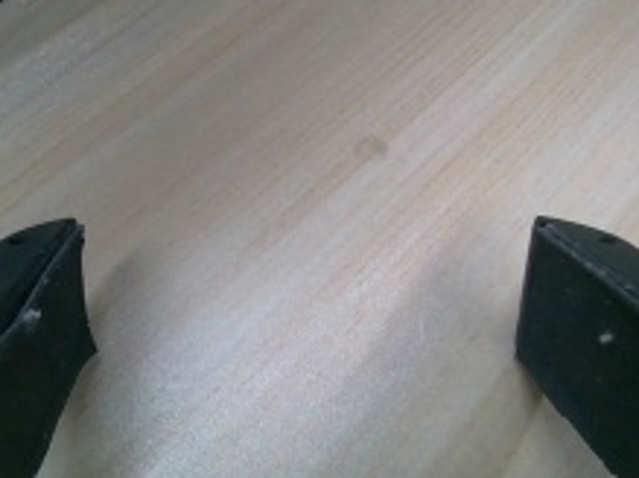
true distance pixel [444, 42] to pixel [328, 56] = 27 millimetres
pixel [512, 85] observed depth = 140 millimetres
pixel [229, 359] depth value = 104 millimetres
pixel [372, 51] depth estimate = 140 millimetres
